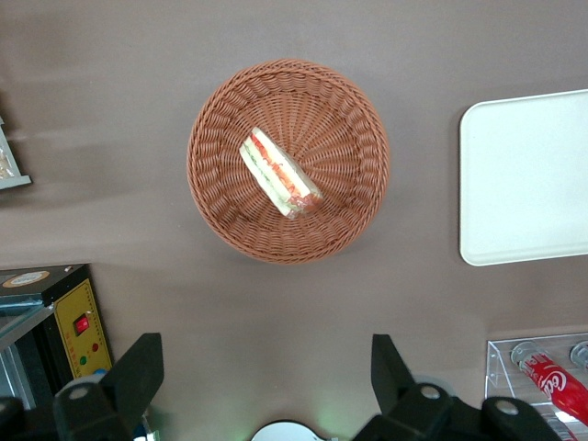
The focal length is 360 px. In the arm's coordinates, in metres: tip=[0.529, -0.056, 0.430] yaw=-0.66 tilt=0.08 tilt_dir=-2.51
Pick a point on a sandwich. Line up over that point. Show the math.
Sandwich: at (279, 172)
Going straight down, the gripper lands at: (290, 211)
Gap right in the image: about -0.015 m
Gap up in the image: about 0.047 m
Image right, in the arm's axes = (cos(yaw), sin(yaw)) = (cos(-0.66), sin(-0.66)) = (0.790, -0.613)
Image up, in the arm's axes = (-sin(yaw), cos(yaw)) = (0.613, 0.790)
Move = gap right * image right + gap up * image up = -0.015 * (0.790, -0.613) + 0.047 * (0.613, 0.790) = (0.017, 0.046) m
Target = tip + move = (0.529, -0.056) + (0.017, 0.046) = (0.546, -0.010) m
Distance to move = sqrt(0.017^2 + 0.046^2) = 0.049 m
Lined up already (within 0.02 m)? 0.049 >= 0.02, so no
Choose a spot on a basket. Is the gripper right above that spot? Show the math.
Basket: at (220, 221)
Going straight down, the gripper lands at: (290, 211)
Gap right in the image: about -0.110 m
Gap up in the image: about -0.033 m
Image right, in the arm's axes = (cos(yaw), sin(yaw)) = (cos(-0.66), sin(-0.66)) = (0.790, -0.613)
Image up, in the arm's axes = (-sin(yaw), cos(yaw)) = (0.613, 0.790)
Move = gap right * image right + gap up * image up = -0.110 * (0.790, -0.613) + (-0.033) * (0.613, 0.790) = (-0.107, 0.041) m
Target = tip + move = (0.529, -0.056) + (-0.107, 0.041) = (0.422, -0.015) m
Distance to move = sqrt((-0.107)^2 + 0.041^2) = 0.115 m
Lined up (within 0.02 m)? 0.115 >= 0.02, so no
